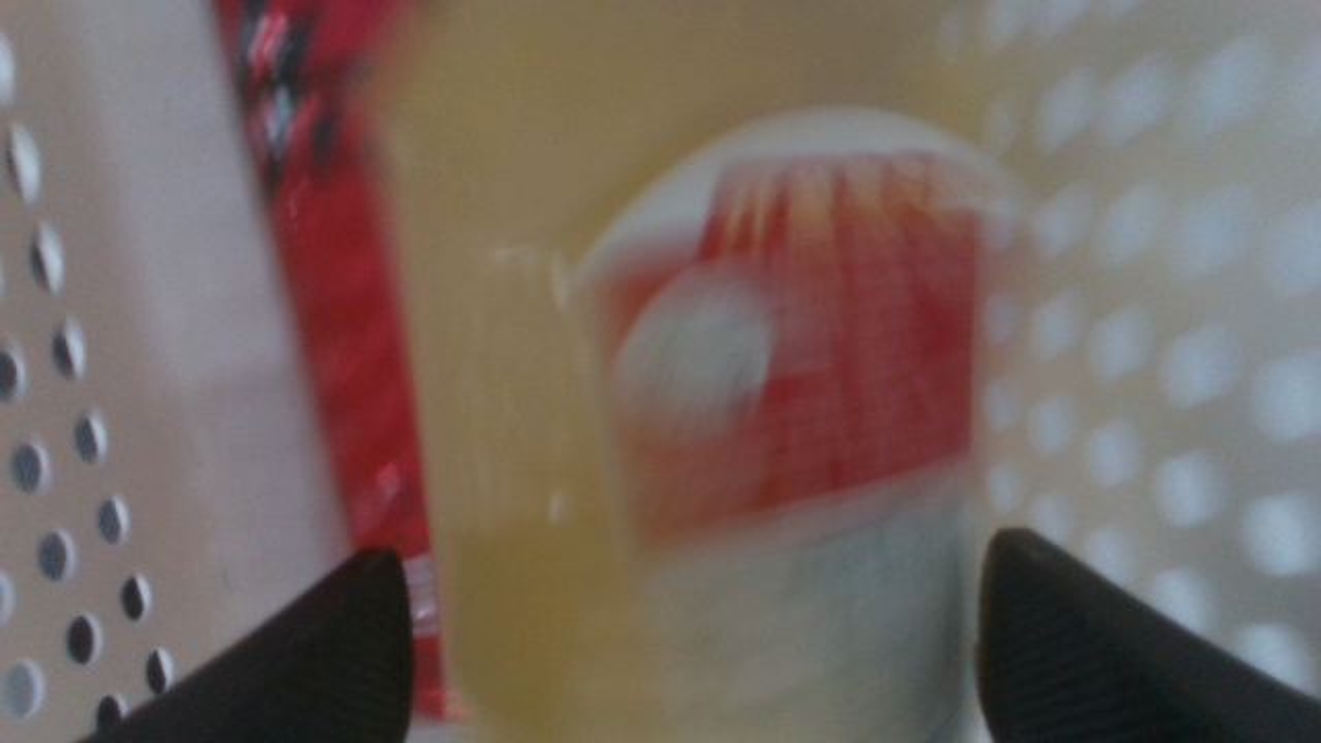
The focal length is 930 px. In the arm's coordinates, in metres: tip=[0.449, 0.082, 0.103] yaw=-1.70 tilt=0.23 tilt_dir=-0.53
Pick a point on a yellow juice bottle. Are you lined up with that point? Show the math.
Yellow juice bottle: pixel (702, 393)
Spot straight below the gripper: (651, 446)
Error right in the image ≈ 0.012 m
Error up in the image ≈ 0.010 m
Image right, in the arm's axes = (cos(yaw), sin(yaw)) = (cos(-1.70), sin(-1.70)) = (-0.129, -0.992)
Image up, in the arm's axes = (-sin(yaw), cos(yaw)) = (0.992, -0.129)
Move = error right · image right + error up · image up = 0.012 · (-0.129, -0.992) + 0.010 · (0.992, -0.129) = (0.008, -0.013) m
Target = tip + move = (0.449, 0.082) + (0.008, -0.013) = (0.457, 0.069) m
Distance to move = √(0.008² + (-0.013)²) = 0.015 m
Lined up (within 0.02 m)? 0.015 < 0.02, so yes
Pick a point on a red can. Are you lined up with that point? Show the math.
Red can: pixel (310, 269)
Spot straight below the gripper: (651, 446)
Error right in the image ≈ -0.068 m
Error up in the image ≈ 0.040 m
Image right, in the arm's axes = (cos(yaw), sin(yaw)) = (cos(-1.70), sin(-1.70)) = (-0.129, -0.992)
Image up, in the arm's axes = (-sin(yaw), cos(yaw)) = (0.992, -0.129)
Move = error right · image right + error up · image up = -0.068 · (-0.129, -0.992) + 0.040 · (0.992, -0.129) = (0.048, 0.062) m
Target = tip + move = (0.449, 0.082) + (0.048, 0.062) = (0.497, 0.144) m
Distance to move = √(0.048² + 0.062²) = 0.078 m
Lined up (within 0.02 m)? 0.078 ≥ 0.02, so no
